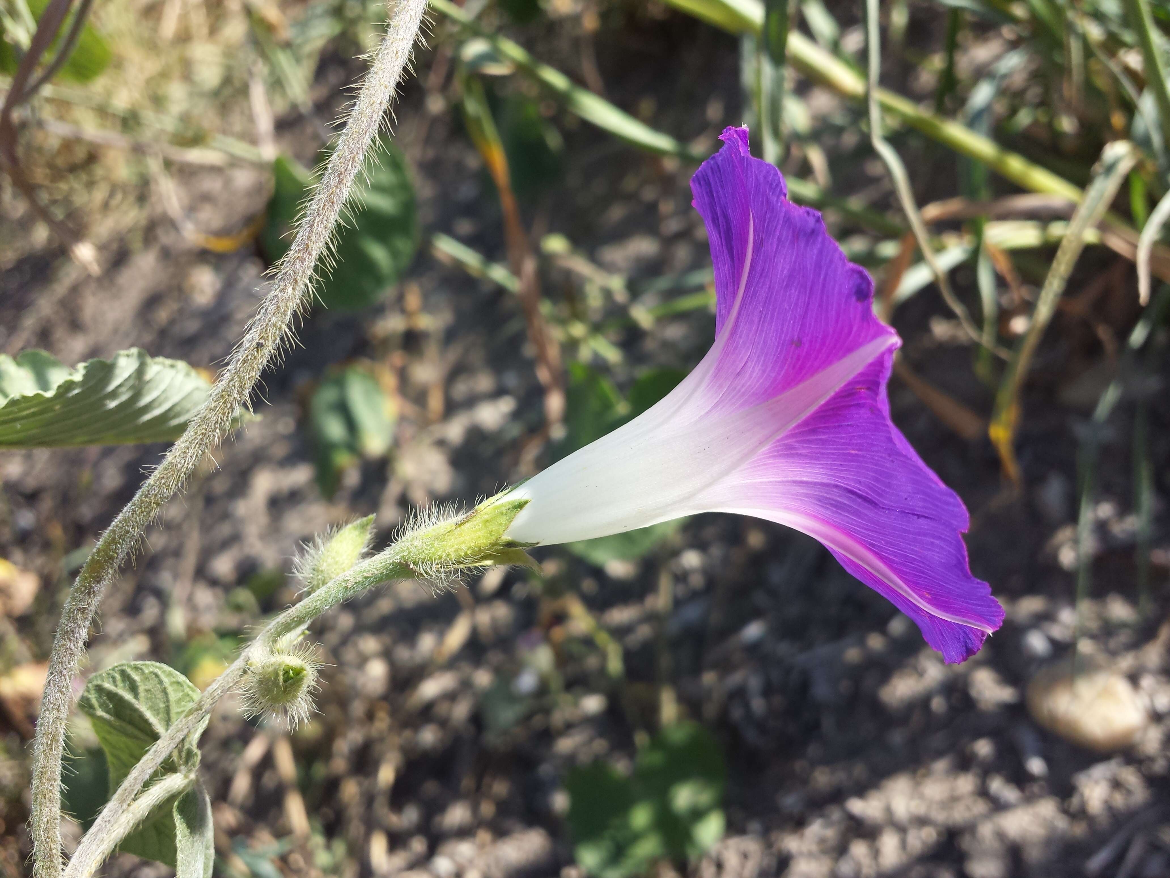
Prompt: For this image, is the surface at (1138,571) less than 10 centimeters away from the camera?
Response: Nope.

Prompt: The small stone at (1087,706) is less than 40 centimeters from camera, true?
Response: Yep.

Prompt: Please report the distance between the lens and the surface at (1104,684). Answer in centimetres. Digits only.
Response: 16.6

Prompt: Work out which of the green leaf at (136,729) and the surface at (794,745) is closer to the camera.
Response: green leaf at (136,729)

